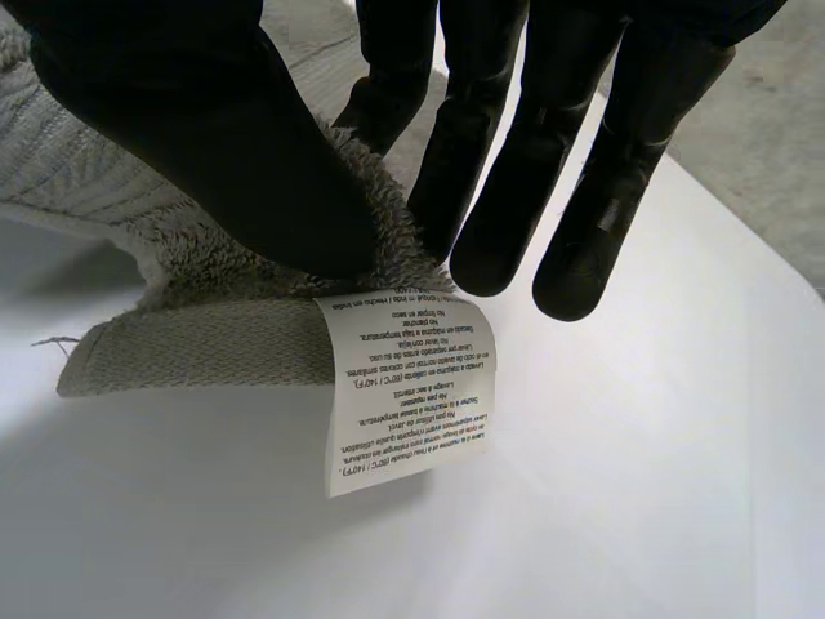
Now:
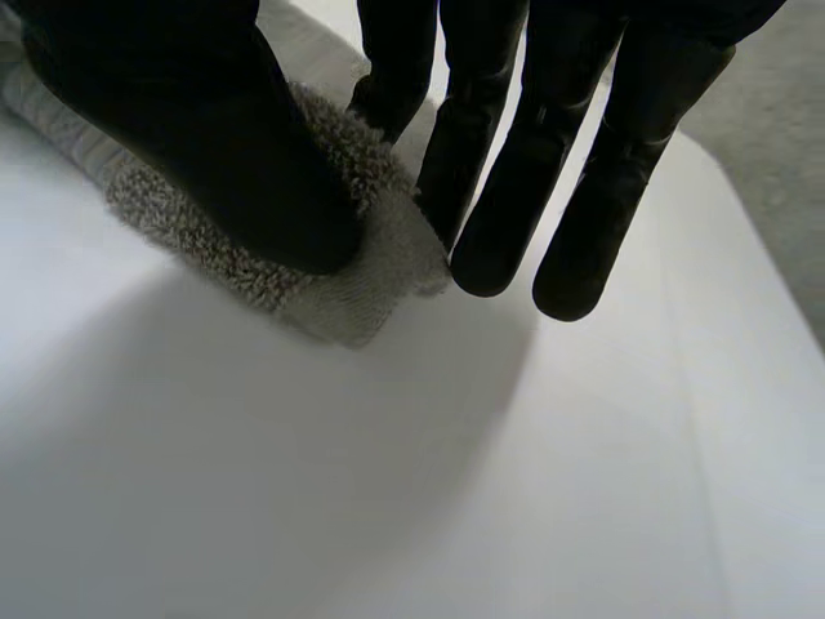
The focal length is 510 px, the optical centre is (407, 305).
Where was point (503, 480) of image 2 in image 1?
out of view
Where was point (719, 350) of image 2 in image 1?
[795, 565]
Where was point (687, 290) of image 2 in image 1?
[772, 489]
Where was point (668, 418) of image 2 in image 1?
out of view
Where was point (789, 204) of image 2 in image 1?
out of view
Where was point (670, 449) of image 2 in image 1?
out of view
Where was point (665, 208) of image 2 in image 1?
[766, 382]
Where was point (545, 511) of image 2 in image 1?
out of view
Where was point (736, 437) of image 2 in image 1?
out of view
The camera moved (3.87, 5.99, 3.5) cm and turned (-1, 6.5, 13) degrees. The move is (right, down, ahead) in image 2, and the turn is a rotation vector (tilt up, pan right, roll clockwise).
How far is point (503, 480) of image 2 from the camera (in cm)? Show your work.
Match in image 1: out of view, so can't triangulate
Estimated depth ≈ 12.5 cm
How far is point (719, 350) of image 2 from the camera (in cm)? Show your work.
Match in image 1: (795, 565)
Lens distortion: small
Corrected for the turn = (795, 565) rotated by (1, -6.5, -13) degrees = (751, 455)
Parallax in y = 455 - 350 = 105 px
Pixels from centre = 455 - 305 = 150 px
Depth = (focal length * move down - pixels from centre * move ahead) / parallax = (510 * 5.99 - 150 * 3.5) / 105 = (3054.9 - 525) / 105 = 2529.9 / 105 = 24.1 cm
